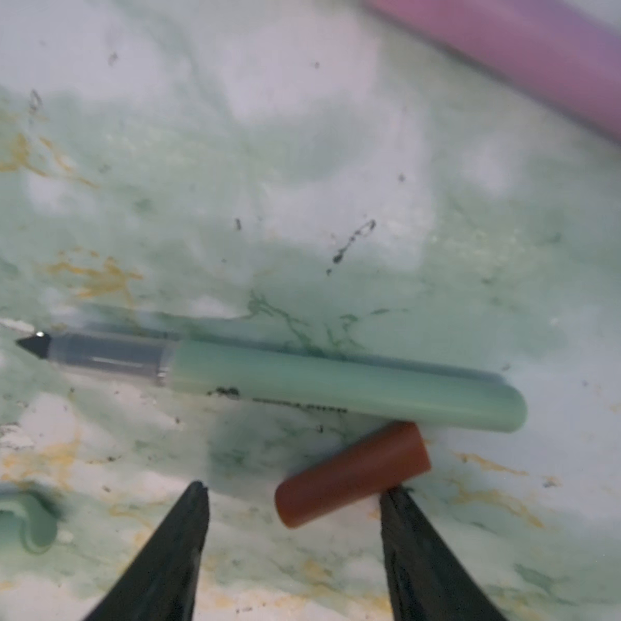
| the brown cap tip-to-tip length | 4.2 centimetres |
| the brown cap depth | 8.5 centimetres |
